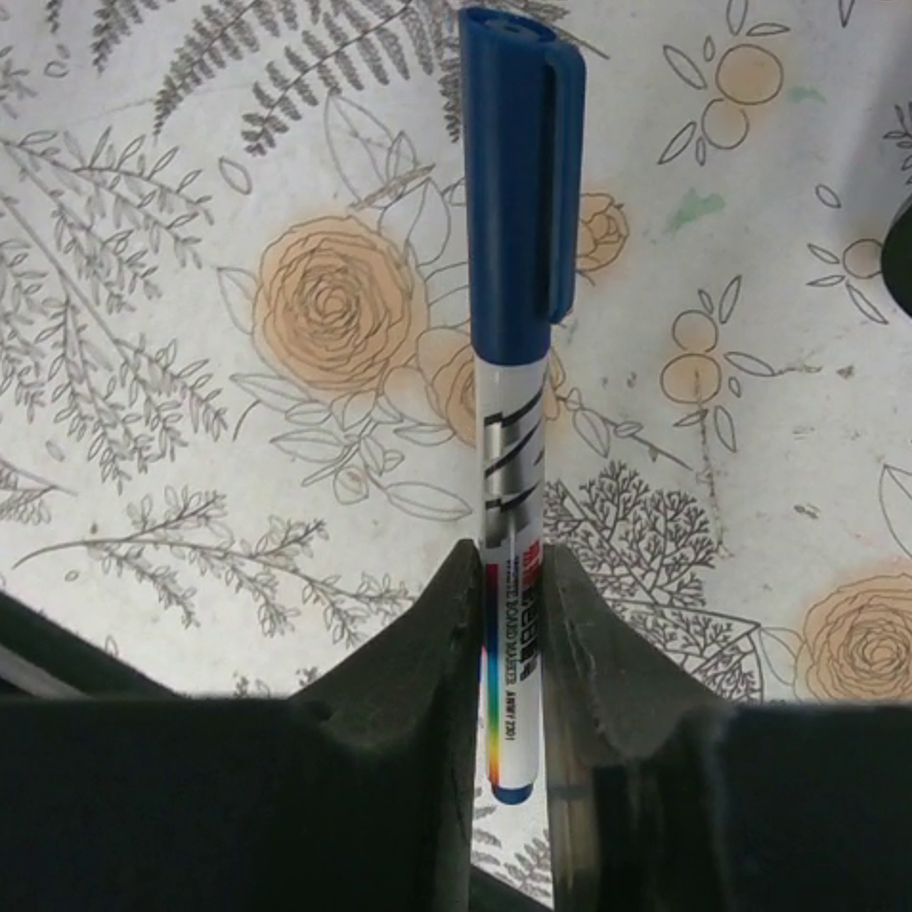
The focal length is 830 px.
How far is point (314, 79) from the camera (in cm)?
17.3
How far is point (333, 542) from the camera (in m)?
0.200
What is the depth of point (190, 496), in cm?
20.3
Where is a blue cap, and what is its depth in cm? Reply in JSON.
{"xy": [521, 62], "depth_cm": 8.8}
